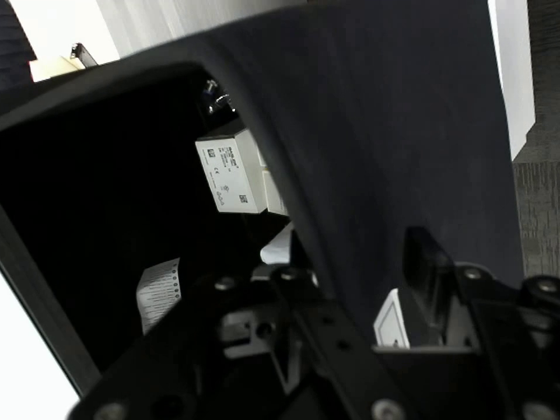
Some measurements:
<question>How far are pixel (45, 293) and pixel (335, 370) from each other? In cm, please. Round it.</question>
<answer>26</answer>
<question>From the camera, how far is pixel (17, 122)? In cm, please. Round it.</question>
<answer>24</answer>
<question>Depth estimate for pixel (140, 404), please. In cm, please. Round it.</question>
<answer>8</answer>
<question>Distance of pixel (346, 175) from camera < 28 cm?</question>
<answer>Yes.</answer>
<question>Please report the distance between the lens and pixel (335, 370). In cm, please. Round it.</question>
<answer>8</answer>
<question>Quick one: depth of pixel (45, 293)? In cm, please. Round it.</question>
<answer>28</answer>
